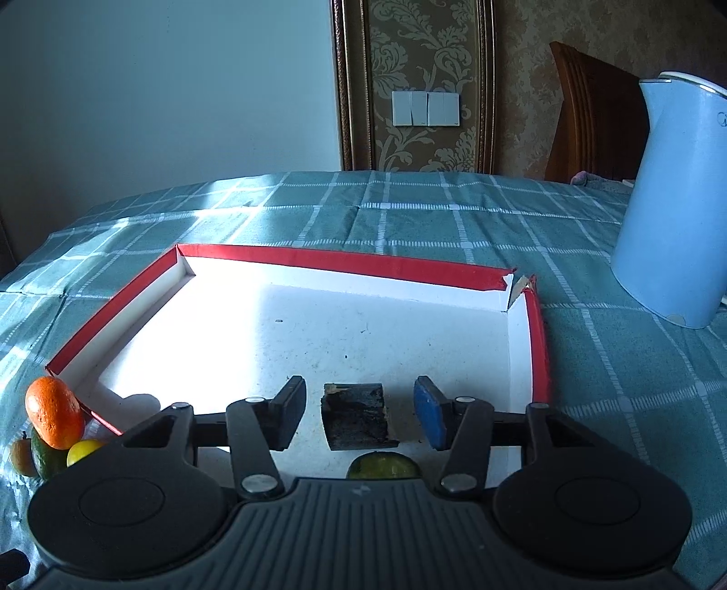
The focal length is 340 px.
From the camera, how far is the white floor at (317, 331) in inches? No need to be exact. about 10 inches
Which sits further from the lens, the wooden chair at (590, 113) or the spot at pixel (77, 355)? the wooden chair at (590, 113)
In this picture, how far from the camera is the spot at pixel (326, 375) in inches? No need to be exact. about 8 inches
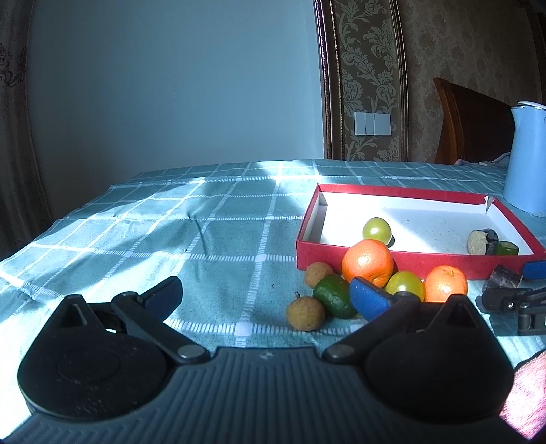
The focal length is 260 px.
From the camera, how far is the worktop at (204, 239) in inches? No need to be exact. about 13 inches
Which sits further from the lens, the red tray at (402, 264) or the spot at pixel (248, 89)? the spot at pixel (248, 89)
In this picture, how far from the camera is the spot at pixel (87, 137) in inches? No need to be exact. about 31 inches
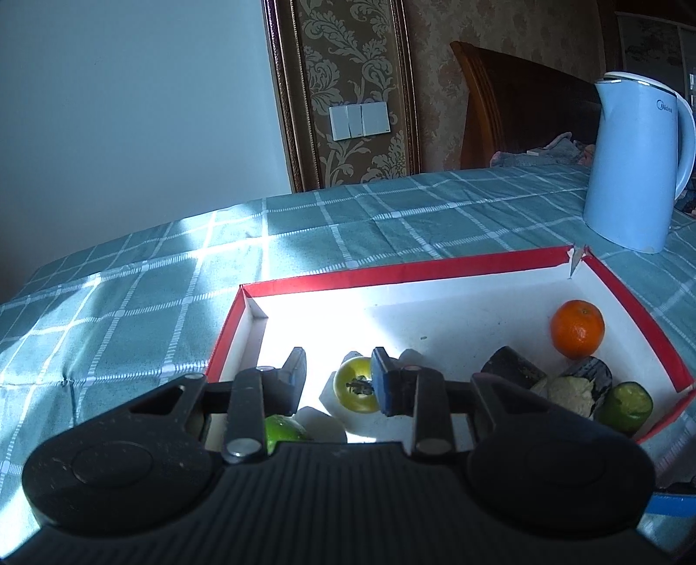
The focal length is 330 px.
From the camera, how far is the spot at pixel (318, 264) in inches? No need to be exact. about 14 inches
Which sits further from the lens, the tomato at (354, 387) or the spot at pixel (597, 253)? the spot at pixel (597, 253)
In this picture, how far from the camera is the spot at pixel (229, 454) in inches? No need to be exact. about 2 inches
